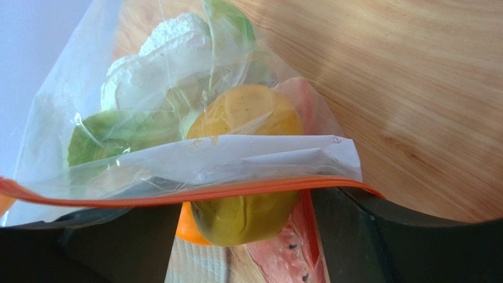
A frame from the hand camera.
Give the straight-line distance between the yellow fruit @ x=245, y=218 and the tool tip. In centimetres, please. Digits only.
3.7

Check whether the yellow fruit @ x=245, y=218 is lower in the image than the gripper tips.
yes

